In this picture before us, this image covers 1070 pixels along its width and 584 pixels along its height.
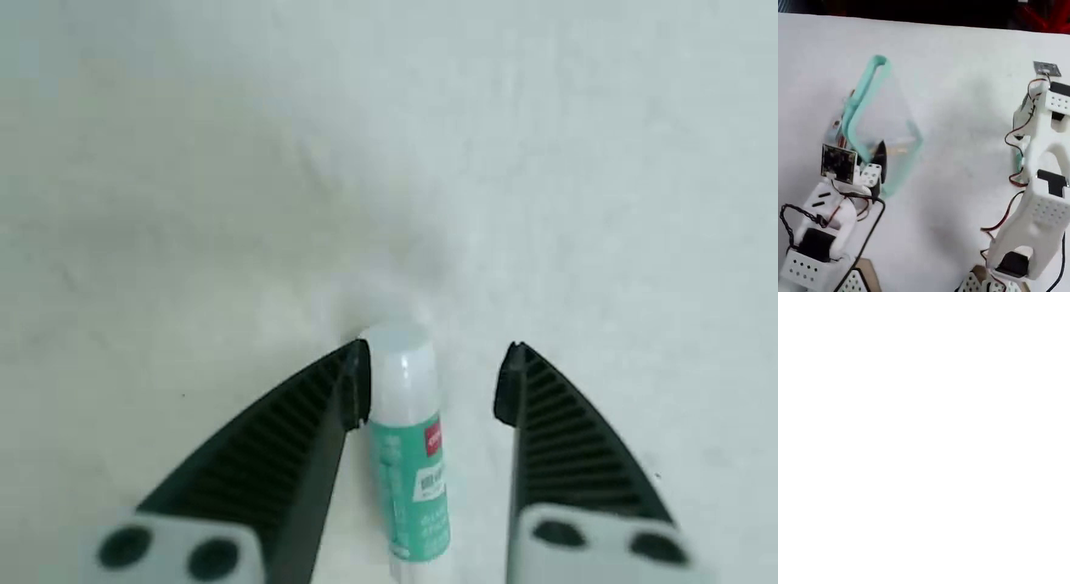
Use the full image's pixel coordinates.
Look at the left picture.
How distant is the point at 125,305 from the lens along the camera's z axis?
0.161 meters

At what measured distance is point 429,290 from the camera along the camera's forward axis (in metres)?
0.159

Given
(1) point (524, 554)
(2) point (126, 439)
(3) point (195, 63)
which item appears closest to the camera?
(1) point (524, 554)

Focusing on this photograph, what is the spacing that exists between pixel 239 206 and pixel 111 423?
84mm

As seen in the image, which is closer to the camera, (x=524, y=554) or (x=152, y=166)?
(x=524, y=554)

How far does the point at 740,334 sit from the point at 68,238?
0.639 feet

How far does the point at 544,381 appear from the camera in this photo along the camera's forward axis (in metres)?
0.117

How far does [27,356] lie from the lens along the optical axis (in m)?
0.167

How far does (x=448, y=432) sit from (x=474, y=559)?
5.1cm

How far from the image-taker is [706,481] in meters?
0.177

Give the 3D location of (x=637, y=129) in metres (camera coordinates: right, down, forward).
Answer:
(0.061, -0.042, 0.143)

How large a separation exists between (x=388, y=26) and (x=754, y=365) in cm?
14.2

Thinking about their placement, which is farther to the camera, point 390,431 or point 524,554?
point 390,431

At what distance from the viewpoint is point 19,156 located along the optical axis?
0.148m

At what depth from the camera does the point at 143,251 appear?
156mm

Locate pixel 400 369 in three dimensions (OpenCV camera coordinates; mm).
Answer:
(0, 19, 138)

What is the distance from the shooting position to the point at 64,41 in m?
0.138
